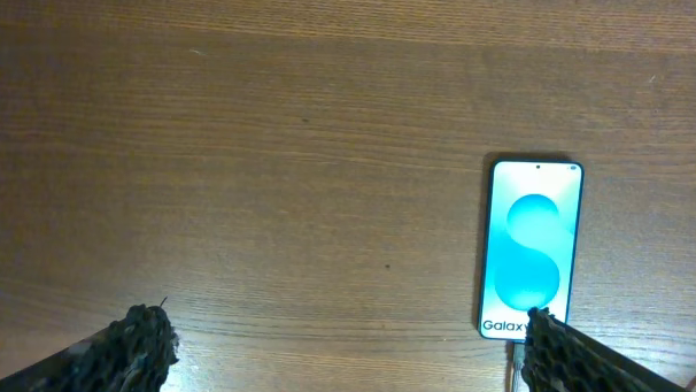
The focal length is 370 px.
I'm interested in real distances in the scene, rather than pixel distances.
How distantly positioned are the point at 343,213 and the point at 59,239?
265mm

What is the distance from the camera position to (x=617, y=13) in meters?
0.299

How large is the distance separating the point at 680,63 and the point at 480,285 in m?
0.247

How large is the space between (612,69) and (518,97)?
0.264ft

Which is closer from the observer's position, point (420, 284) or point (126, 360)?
point (126, 360)

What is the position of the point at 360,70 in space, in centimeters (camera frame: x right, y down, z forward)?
(1.0, -10.6, 31.5)

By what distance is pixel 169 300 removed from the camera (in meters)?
0.347

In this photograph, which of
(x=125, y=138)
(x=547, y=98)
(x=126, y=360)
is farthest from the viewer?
(x=125, y=138)

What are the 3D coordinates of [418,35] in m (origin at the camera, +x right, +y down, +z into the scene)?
(0.059, -0.134, 0.309)

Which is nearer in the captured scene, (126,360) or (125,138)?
(126,360)

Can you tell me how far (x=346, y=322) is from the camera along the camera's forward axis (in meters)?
0.340

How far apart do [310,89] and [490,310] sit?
249 mm

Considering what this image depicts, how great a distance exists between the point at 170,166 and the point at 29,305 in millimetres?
195

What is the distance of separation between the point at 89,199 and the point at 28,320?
0.443ft

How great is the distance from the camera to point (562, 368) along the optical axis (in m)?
0.081

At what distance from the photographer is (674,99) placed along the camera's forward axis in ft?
0.996

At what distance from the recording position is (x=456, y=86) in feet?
1.024

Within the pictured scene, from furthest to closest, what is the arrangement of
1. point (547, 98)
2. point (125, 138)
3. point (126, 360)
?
point (125, 138) > point (547, 98) > point (126, 360)

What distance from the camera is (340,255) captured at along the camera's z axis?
13.14 inches

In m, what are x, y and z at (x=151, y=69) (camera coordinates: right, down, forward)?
(-0.170, -0.109, 0.325)

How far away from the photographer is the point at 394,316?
1.106 ft

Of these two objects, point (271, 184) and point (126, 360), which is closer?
point (126, 360)

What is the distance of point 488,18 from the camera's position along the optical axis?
305 millimetres
